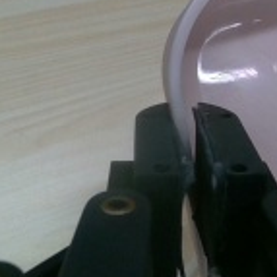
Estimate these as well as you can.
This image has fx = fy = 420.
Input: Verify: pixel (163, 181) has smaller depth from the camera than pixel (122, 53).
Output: yes
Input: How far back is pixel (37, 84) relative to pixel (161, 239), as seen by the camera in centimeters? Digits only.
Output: 19.9
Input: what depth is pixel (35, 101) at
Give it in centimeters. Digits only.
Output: 27.9
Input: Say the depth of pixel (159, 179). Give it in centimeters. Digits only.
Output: 8.1
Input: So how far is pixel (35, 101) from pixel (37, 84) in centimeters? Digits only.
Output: 1.2
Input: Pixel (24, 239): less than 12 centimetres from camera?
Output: no
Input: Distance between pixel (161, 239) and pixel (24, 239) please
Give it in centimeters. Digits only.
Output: 19.7
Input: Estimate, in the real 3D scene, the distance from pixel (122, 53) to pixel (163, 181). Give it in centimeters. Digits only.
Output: 22.3
